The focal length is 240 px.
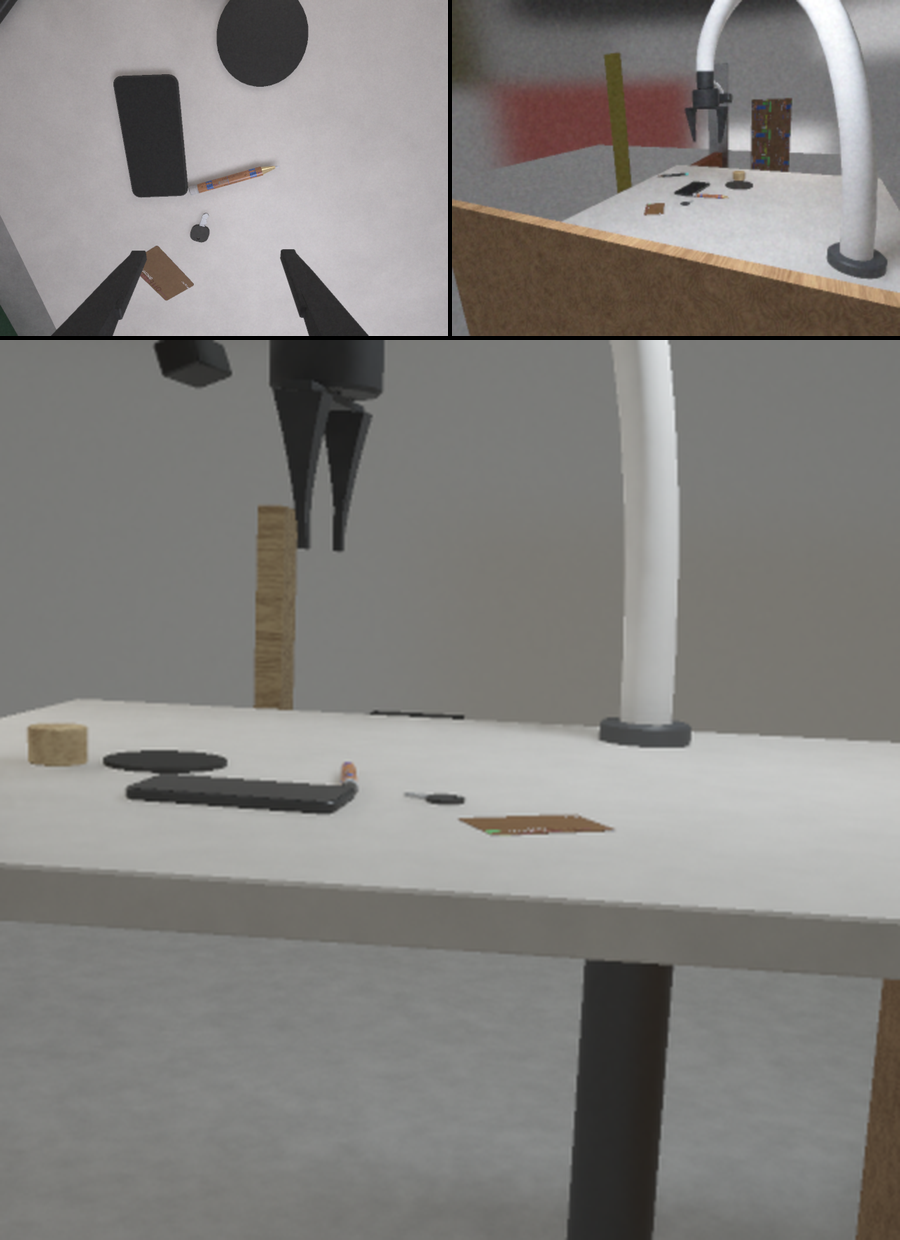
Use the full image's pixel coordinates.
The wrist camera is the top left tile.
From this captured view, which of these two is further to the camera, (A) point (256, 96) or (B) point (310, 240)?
(B) point (310, 240)

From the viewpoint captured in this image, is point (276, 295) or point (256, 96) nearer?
point (256, 96)

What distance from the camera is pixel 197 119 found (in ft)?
0.904

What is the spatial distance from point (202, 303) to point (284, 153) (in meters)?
0.261

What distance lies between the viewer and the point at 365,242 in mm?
337

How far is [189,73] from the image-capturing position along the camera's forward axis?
259mm

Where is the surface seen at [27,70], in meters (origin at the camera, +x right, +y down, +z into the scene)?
(-0.207, -0.102, 0.255)

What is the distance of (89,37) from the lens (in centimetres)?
24.5

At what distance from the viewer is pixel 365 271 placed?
355 mm

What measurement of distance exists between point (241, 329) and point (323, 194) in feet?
0.848

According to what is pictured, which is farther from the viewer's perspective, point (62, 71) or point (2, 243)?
point (2, 243)

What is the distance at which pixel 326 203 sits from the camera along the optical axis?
1.033 ft

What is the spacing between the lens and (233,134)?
11.09 inches

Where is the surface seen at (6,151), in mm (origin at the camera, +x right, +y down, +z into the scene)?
(-255, -19, 283)

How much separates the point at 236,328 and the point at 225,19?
0.433m

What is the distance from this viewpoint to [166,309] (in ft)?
1.219

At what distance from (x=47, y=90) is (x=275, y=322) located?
1.465 feet
